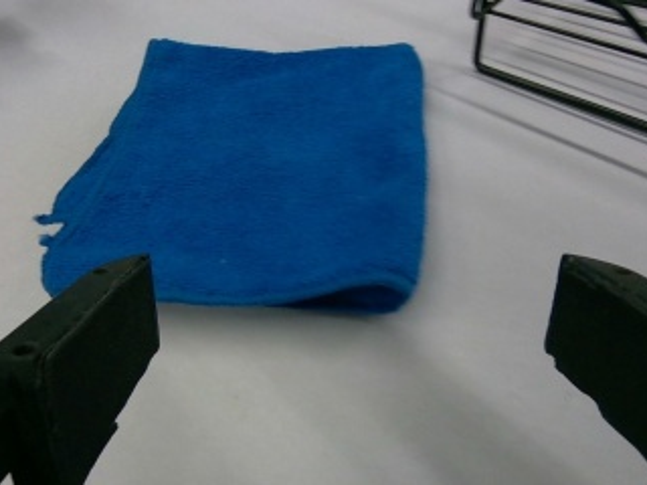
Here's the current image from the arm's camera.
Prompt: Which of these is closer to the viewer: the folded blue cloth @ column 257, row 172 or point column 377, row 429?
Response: Point column 377, row 429

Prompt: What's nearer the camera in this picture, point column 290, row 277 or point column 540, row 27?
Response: Point column 290, row 277

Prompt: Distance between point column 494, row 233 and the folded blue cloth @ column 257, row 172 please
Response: 10 cm

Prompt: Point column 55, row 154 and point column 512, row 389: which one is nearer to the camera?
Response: Point column 512, row 389

